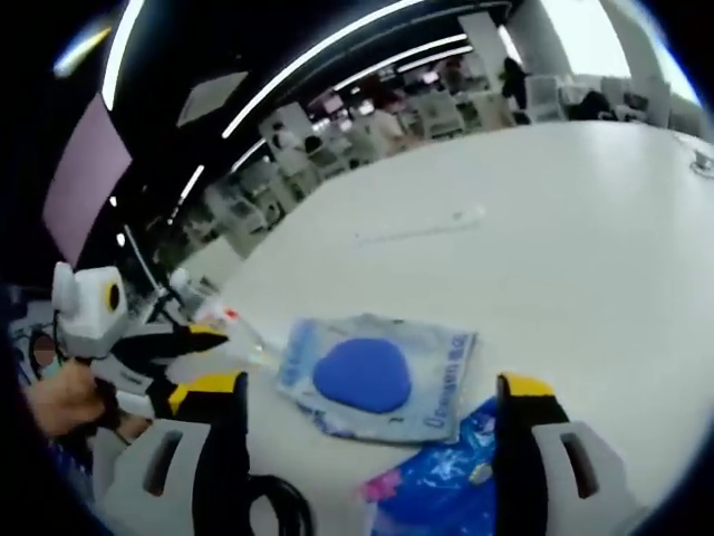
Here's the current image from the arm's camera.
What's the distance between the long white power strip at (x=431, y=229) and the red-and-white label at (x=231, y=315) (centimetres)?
Approximately 33.0 cm.
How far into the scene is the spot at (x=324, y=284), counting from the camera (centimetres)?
Approximately 39.3 cm.
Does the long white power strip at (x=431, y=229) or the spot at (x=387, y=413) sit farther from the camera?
The long white power strip at (x=431, y=229).
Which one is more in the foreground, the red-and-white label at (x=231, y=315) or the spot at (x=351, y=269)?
The red-and-white label at (x=231, y=315).
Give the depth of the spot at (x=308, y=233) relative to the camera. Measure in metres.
Approximately 0.623 m.
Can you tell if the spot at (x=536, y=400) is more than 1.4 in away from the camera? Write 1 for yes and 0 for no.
1
